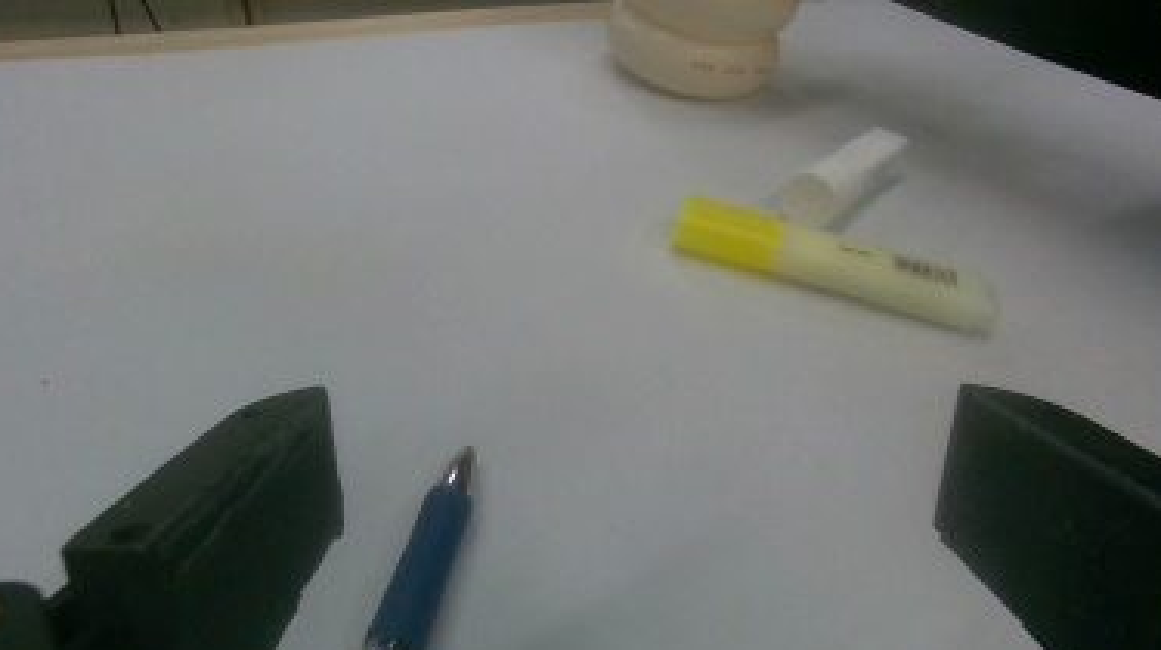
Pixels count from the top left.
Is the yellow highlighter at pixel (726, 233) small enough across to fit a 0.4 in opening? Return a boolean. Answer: False
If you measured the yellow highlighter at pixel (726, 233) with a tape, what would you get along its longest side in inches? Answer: Probably 4.7 in.
